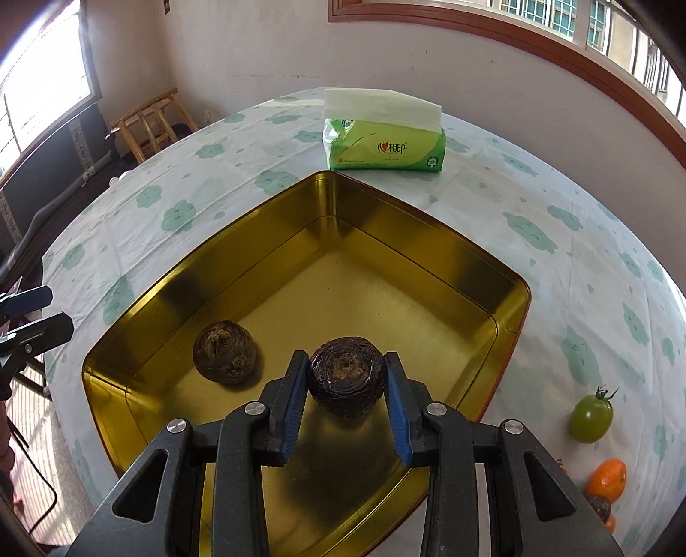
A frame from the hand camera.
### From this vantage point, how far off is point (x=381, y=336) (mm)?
I'd estimate 168 mm.

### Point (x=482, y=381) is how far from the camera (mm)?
Roughly 124 mm.

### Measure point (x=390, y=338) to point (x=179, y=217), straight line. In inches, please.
Somewhere around 9.8 in.

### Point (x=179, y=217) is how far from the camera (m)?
0.242 m, roughly.

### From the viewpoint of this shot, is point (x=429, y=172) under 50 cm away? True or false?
True

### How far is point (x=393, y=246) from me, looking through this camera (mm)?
It's roughly 203 mm from the lens.

